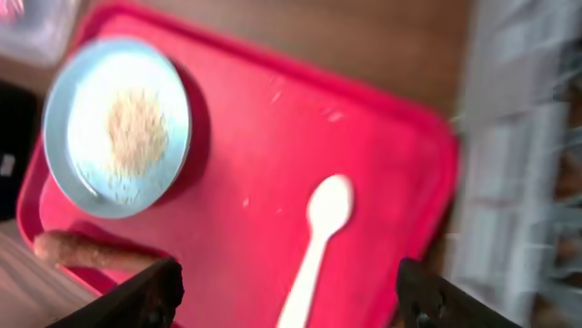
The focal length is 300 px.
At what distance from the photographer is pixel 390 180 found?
25.2 cm

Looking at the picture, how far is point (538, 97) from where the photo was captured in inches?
6.17

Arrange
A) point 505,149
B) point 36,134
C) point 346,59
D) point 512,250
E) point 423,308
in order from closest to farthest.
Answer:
1. point 423,308
2. point 512,250
3. point 505,149
4. point 346,59
5. point 36,134

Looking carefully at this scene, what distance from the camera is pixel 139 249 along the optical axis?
0.313 meters

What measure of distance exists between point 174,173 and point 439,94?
251mm

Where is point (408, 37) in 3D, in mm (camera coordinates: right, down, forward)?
(104, -108, 254)

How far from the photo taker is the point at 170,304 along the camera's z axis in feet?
0.286

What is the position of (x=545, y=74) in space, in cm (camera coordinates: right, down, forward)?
(13.5, -4.7, 15.4)

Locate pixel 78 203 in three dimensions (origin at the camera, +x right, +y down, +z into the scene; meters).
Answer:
(-0.224, 0.043, 0.313)

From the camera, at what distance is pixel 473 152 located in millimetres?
218

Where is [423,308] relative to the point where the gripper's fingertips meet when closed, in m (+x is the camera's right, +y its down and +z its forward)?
(0.036, 0.004, -0.017)

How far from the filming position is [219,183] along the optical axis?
0.954ft

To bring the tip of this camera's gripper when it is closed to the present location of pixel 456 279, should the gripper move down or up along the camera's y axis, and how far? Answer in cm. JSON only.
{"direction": "down", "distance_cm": 4.3}

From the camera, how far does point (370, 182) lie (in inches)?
10.08

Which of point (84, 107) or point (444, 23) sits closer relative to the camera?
point (444, 23)

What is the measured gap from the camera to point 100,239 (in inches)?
12.82

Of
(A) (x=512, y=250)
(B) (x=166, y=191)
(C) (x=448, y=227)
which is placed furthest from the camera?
(B) (x=166, y=191)

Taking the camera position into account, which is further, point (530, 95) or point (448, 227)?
point (448, 227)

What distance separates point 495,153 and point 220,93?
0.767 feet

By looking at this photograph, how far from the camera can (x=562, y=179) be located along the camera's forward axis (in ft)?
0.703

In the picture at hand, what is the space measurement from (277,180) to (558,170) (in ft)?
0.717

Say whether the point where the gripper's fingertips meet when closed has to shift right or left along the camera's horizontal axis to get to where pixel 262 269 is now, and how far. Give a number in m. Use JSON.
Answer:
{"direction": "left", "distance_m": 0.024}

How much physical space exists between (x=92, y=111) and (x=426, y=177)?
0.350m

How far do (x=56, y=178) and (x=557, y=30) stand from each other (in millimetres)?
433

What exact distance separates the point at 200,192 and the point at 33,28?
11.91 inches

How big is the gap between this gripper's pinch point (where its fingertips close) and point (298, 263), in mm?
184

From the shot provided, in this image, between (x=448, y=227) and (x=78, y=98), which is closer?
(x=448, y=227)
